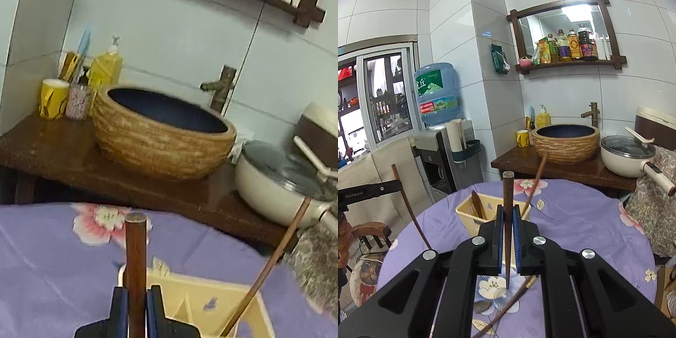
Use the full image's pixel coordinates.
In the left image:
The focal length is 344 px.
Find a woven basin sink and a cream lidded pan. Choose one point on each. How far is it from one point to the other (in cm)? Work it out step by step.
Woven basin sink: at (165, 133), depth ≈ 73.7 cm
Cream lidded pan: at (286, 189), depth ≈ 73.2 cm
Difference across the image ≈ 30.2 cm
Depth difference = 73.7 - 73.2 = 0.5 cm
Distance = √(difference across the image² + depth difference²) = √(30.2² + 0.5²) = 30.2 cm
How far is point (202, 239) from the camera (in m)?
0.66
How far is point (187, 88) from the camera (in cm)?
109.9
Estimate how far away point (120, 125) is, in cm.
76.6
